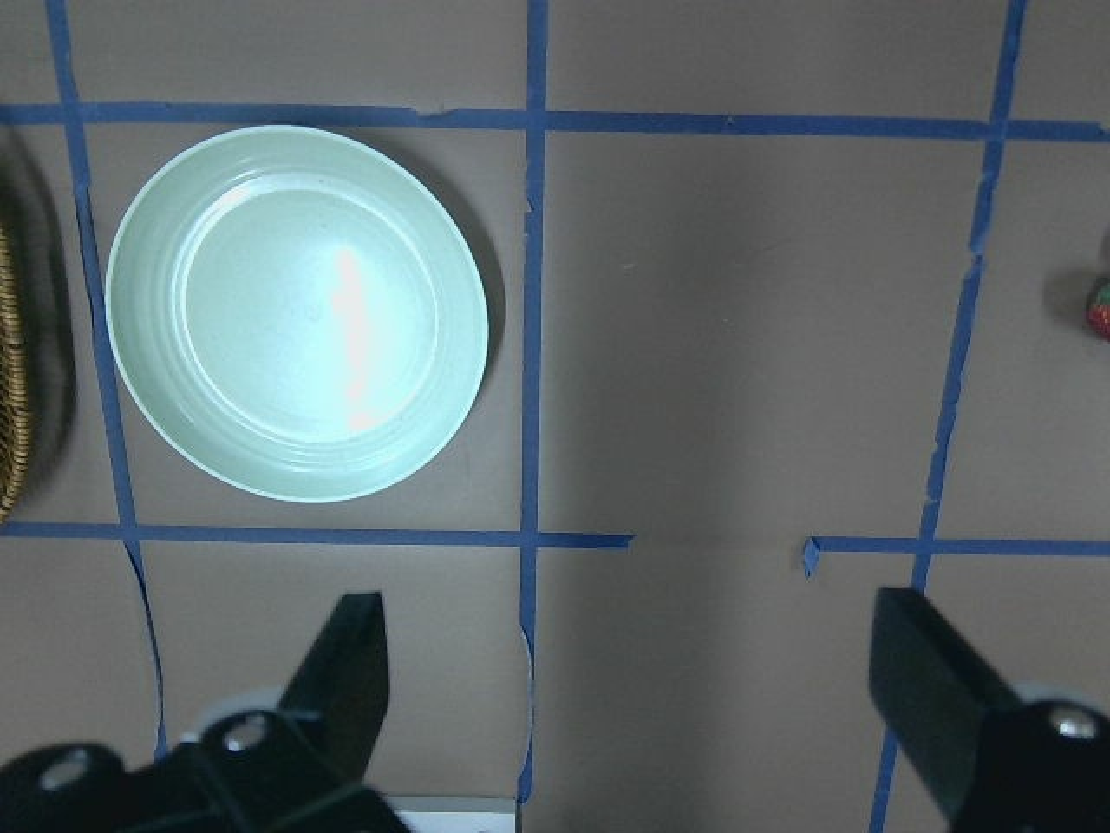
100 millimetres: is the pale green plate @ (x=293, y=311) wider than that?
Yep
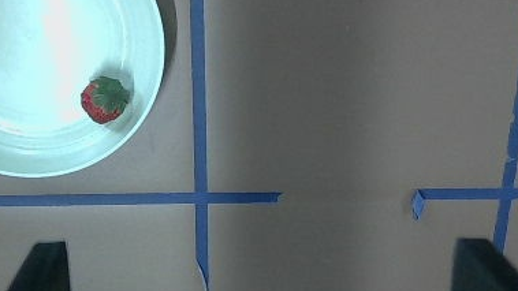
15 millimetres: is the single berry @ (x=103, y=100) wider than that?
Yep
